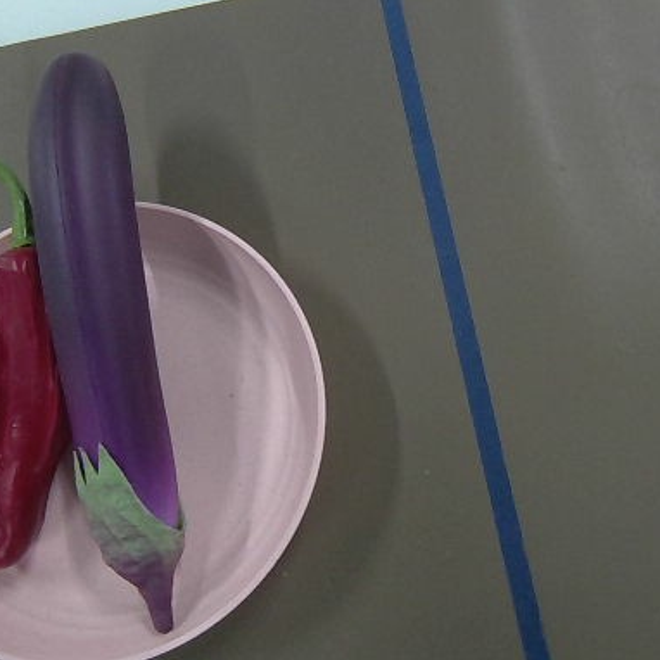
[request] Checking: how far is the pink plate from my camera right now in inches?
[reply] 14.6 in
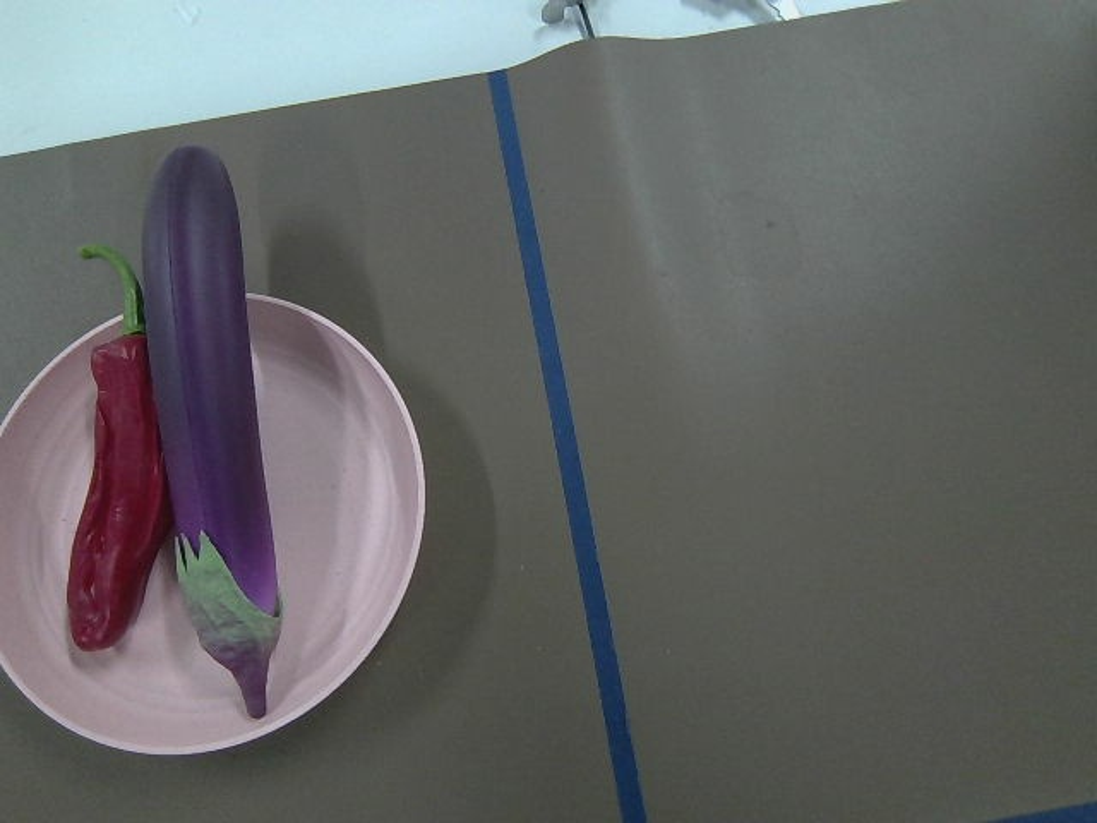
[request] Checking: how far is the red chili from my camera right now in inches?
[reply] 13.3 in
